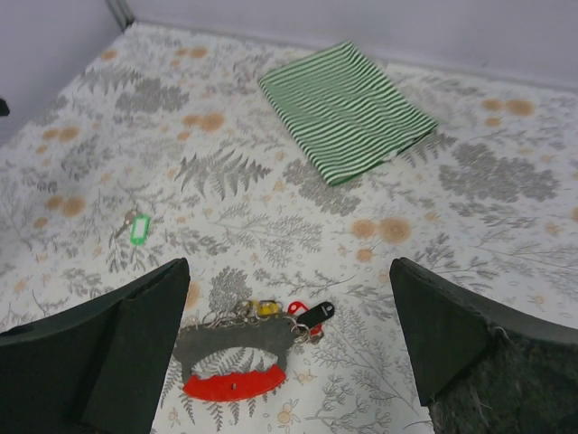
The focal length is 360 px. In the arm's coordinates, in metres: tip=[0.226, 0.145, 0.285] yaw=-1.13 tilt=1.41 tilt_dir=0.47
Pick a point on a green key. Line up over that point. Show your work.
Green key: at (139, 231)
Spot straight below the gripper: (328, 366)
Error right in the image ≈ -0.268 m
Error up in the image ≈ 0.189 m
Image right, in the arm's axes = (cos(yaw), sin(yaw)) = (cos(-1.13), sin(-1.13)) = (0.427, -0.904)
Image up, in the arm's axes = (-sin(yaw), cos(yaw)) = (0.904, 0.427)
Move = error right × image right + error up × image up = -0.268 × (0.427, -0.904) + 0.189 × (0.904, 0.427) = (0.056, 0.323) m
Goal = tip + move = (0.226, 0.145) + (0.056, 0.323) = (0.282, 0.468) m
Distance to move = √(0.056² + 0.323²) = 0.328 m
Lined up before the move (within 0.02 m)? 0.328 ≥ 0.02, so no
